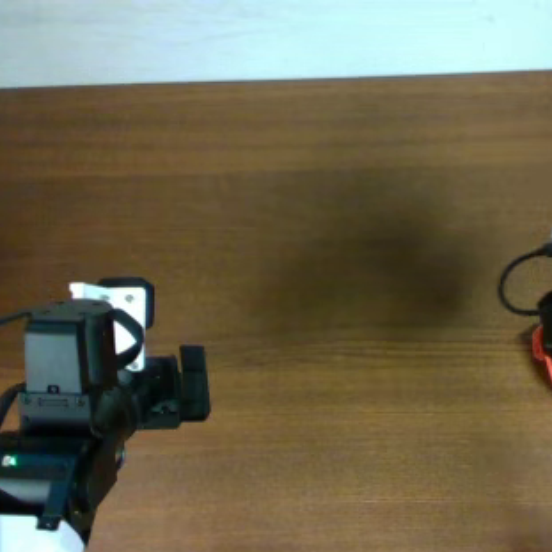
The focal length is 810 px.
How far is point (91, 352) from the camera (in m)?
0.574
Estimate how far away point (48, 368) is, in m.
0.553
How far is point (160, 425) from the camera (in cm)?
69.4
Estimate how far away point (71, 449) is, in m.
0.521
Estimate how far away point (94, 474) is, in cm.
53.3
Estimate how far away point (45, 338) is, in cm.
54.8
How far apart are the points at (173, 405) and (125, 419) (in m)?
0.065
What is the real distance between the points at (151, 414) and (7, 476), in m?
0.188
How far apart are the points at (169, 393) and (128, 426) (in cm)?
5.8
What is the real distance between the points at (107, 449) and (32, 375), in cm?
7.2
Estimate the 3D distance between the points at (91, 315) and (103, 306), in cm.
2.6
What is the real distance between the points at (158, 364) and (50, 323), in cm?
14.2
